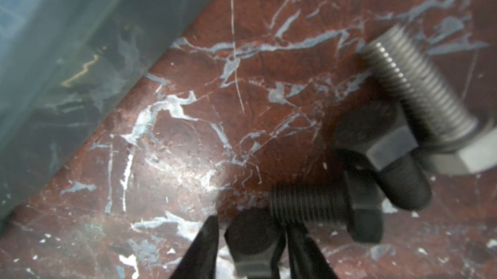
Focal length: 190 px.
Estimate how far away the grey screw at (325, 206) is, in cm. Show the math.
Real size ≈ 4.1 cm
Opposite edges: (270, 206), (380, 206)
Size in pixels = 380 - 270 = 110 px
Depth = focal length × real size / size in pixels = 190 × 4.1 / 110 = 7.1 cm
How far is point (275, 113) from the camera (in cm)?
8.6
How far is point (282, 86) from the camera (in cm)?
8.3
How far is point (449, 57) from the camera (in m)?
0.07
